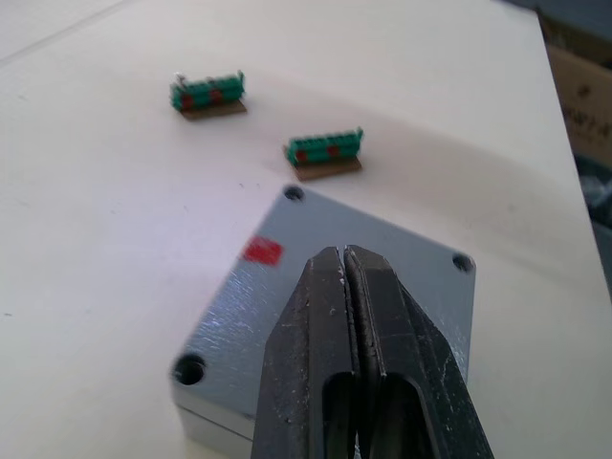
**Tell which is farther away: the spot at pixel (295,253) or the spot at pixel (571,200). Tell me briefly.**
That would be the spot at pixel (571,200).

**Which one is more in the foreground, the spot at pixel (185,135) or the spot at pixel (193,222)? Tell me briefly.**
Looks like the spot at pixel (193,222).

**Which is nearer in depth, the spot at pixel (182,142) or the spot at pixel (324,328)? Tell me briefly.**
The spot at pixel (324,328) is nearer the lens.

**How far from the camera would you say the spot at pixel (207,205) is? Tell me briefly.**
That's 198 mm.

**Can you estimate how far the spot at pixel (193,222) is from the spot at pixel (571,200)? Tell me briefly.**
265 mm or so.

**How far is it from the spot at pixel (295,253) over to the spot at pixel (207,205)? Tell me briefly.**
approx 90 mm

